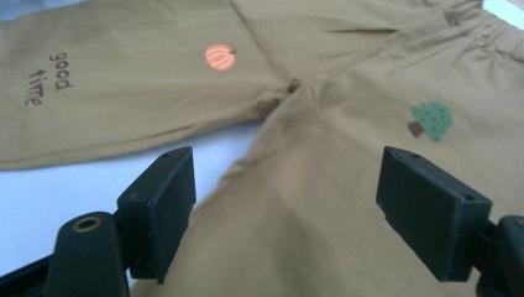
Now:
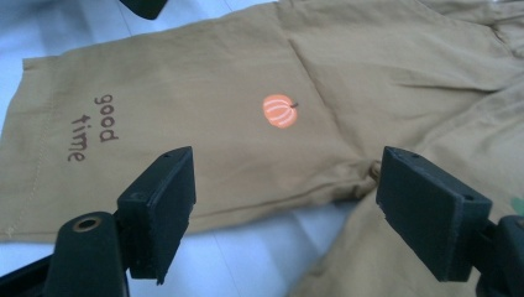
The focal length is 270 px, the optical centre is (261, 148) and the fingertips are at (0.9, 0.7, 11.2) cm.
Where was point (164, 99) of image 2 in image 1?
[115, 53]
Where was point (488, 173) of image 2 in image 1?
[392, 89]
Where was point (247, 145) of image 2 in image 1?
[190, 84]
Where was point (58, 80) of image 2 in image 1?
[12, 40]
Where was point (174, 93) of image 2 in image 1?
[124, 48]
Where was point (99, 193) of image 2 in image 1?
[56, 128]
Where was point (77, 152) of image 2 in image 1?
[34, 98]
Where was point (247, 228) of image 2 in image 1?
[187, 142]
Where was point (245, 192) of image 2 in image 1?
[187, 117]
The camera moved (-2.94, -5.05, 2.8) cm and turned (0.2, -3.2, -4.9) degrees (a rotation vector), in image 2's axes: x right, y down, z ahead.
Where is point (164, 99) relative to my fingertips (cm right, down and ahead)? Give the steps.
Match in image 1: (115, 53)
Lens distortion: small
Corrected for the turn = (115, 53) rotated by (-0.2, 3.2, 4.9) degrees = (142, 45)
Shift in y = 45 - 99 = -54 px
Pixels from centre = 45 - 148 = -103 px
Depth = (focal length · move down - pixels from centre · move ahead) / shift = (270 · (-5.05) - (-103) · 2.8) / (-54) = (-1363.5 - (-288.4)) / (-54) = -1075.1 / (-54) = 19.9 cm
Right of the camera = (x - centre x) · depth / focal length = (164 - 261) · 19.9 / 270 = -7.1 cm
Down from the camera = (y - centre y) · depth / focal length = (99 - 148) · 19.9 / 270 = -3.6 cm
Offset = (right, down, depth) - fingertips = (-7.1, -3.6, 19.9) - (0.9, 0.7, 11.2) = (-8.0, -4.3, 8.7) cm
Would closing now pinch that exact spot? no
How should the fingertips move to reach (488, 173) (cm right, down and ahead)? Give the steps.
Match in image 1: (392, 89)
Lens distortion: small
Corrected for the turn = (392, 89) rotated by (-0.2, 3.2, 4.9) degrees = (416, 101)
Shift in x = 416 - 488 = -72 px
Pixels from centre = 416 - 261 = 155 px
Depth = (focal length · move right - pixels from centre · move ahead) / shift = (270 · (-2.94) - 155 · 2.8) / (-72) = (-793.8 - 434) / (-72) = -1227.8 / (-72) = 17.1 cm
Right of the camera ≈ 14.6 cm
Down from the camera ≈ 1.7 cm
Offset = (right, down, depth) - fingertips = (14.6, 1.7, 17.1) - (0.9, 0.7, 11.2) = (13.7, 1.0, 5.9) cm
Would closing now pinch that exact spot? no
